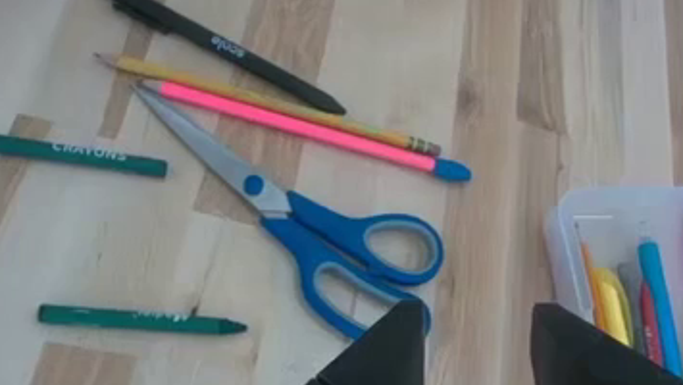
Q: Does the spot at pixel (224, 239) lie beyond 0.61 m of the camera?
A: No
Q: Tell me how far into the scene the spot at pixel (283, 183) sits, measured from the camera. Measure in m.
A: The camera is 0.340 m from the spot at pixel (283, 183).
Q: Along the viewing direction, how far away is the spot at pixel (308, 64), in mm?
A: It's about 371 mm away.
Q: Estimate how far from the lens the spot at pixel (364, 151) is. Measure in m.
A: 0.355 m or so.
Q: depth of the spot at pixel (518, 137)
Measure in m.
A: It's about 0.397 m away.
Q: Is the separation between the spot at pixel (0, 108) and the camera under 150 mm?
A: No
